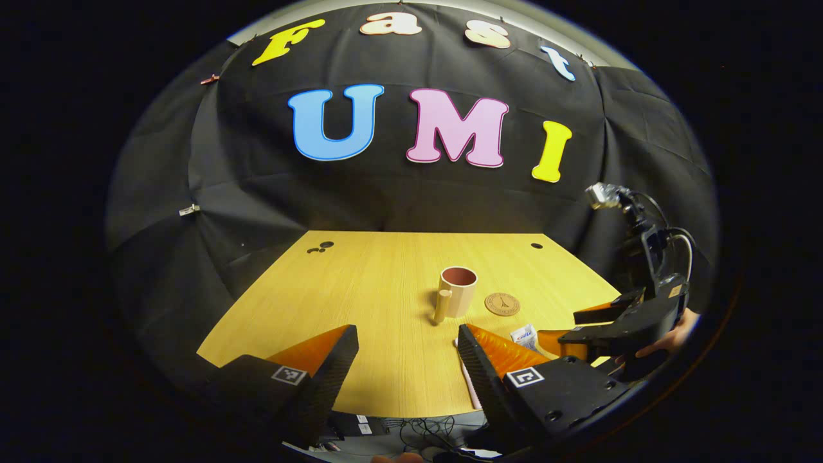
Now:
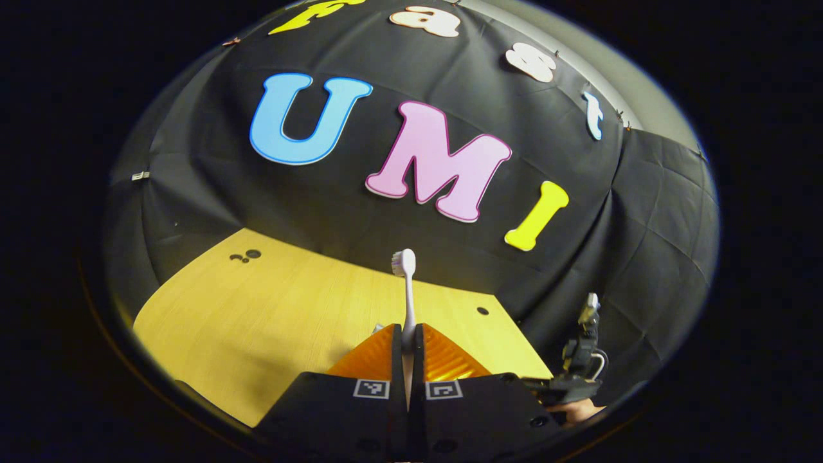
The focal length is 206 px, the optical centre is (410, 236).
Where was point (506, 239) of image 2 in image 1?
[534, 175]
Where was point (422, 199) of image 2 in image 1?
[454, 158]
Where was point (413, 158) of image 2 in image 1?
[436, 129]
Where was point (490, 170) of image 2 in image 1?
[498, 123]
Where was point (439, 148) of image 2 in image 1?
[452, 117]
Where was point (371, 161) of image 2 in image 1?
[404, 140]
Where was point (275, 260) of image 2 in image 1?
[346, 245]
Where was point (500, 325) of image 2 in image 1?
[558, 256]
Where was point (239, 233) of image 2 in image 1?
[306, 235]
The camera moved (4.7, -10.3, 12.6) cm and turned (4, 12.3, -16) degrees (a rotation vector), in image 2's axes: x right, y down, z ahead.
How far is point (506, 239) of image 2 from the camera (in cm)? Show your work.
In image 1: (534, 175)
Lens distortion: too large to triangulate
Depth by eye ~ 65.9 cm
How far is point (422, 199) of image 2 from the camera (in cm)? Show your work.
In image 1: (454, 158)
Lens distortion: too large to triangulate
Depth by eye ~ 56.9 cm
